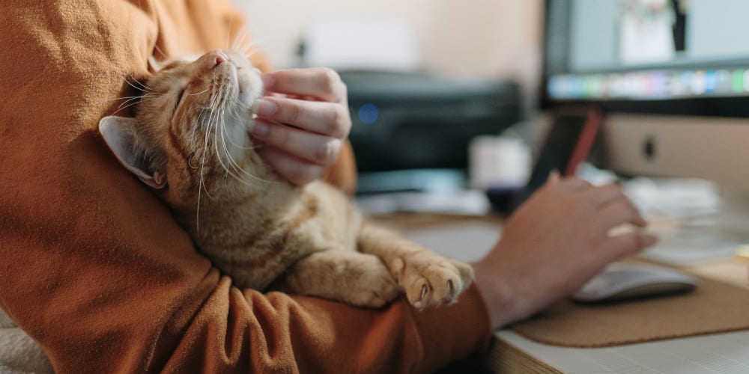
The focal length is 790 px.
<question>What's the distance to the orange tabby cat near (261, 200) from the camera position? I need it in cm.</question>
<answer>Approximately 65.6 centimeters</answer>
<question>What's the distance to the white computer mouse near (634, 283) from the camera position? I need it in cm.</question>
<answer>Approximately 64.8 centimeters</answer>
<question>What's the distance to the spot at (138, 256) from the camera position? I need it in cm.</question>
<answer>Approximately 52.6 centimeters</answer>
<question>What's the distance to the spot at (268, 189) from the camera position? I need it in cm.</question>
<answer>Approximately 66.5 centimeters</answer>
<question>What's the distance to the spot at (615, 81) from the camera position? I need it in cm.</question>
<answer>Approximately 90.5 centimeters</answer>
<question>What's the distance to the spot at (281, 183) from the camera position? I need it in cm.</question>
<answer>Approximately 67.5 centimeters</answer>
